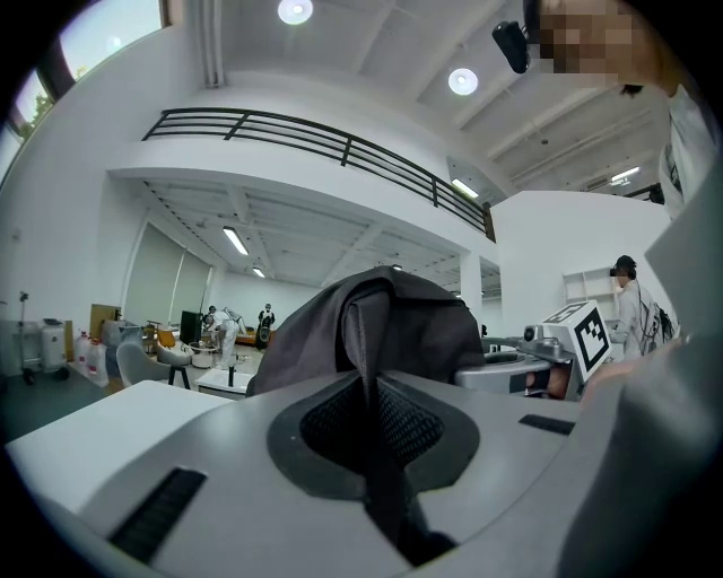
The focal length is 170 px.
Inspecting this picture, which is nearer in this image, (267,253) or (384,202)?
(384,202)

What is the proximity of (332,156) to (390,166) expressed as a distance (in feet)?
2.98

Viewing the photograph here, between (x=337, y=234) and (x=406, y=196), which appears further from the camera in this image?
(x=337, y=234)

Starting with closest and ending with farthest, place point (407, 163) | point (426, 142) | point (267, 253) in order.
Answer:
1. point (407, 163)
2. point (426, 142)
3. point (267, 253)

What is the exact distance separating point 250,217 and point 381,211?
2.07 metres

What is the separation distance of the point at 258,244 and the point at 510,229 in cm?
512.0

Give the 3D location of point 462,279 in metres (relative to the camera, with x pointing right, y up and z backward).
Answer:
(1.569, 0.146, -2.448)

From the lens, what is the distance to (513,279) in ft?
8.08

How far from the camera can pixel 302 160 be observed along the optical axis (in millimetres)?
1486

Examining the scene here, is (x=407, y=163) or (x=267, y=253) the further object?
(x=267, y=253)

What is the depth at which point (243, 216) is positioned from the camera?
81.43 inches

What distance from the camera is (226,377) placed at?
48.90 inches

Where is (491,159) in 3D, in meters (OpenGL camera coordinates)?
(3.740, 3.736, -3.506)

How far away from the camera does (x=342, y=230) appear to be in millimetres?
2739

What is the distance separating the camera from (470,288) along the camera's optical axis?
7.513 ft

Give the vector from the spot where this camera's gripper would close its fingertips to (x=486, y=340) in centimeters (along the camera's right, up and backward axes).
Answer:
(134.6, -51.3, -147.6)

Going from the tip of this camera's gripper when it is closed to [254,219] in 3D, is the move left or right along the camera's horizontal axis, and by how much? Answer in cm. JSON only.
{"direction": "left", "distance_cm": 181.8}

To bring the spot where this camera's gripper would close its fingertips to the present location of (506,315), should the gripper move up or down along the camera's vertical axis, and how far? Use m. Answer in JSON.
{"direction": "down", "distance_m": 0.426}

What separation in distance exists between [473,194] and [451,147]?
2.87 metres

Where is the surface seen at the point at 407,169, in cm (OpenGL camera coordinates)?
(69.1, 183.4, -227.3)

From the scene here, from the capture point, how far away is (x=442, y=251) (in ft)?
9.95

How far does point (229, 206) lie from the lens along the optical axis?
2083 mm

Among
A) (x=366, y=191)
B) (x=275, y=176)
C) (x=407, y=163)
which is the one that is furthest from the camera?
(x=407, y=163)

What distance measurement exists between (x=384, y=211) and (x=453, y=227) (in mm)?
1172

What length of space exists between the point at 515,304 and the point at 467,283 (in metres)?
1.14

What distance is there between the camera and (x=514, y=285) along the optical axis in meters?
2.44

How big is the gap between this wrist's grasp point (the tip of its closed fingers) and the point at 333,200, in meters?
1.83
